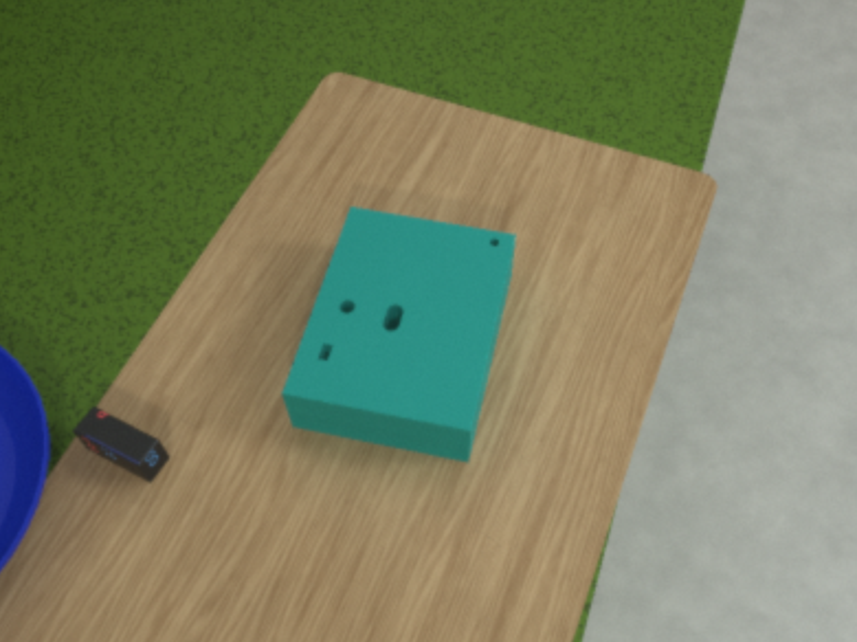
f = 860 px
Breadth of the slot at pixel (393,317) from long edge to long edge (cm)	1.1 cm
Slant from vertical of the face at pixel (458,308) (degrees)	90 deg
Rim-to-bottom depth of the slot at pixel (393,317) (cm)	1.8 cm
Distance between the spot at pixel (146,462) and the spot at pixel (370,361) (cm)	15.9 cm
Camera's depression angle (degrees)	56 deg
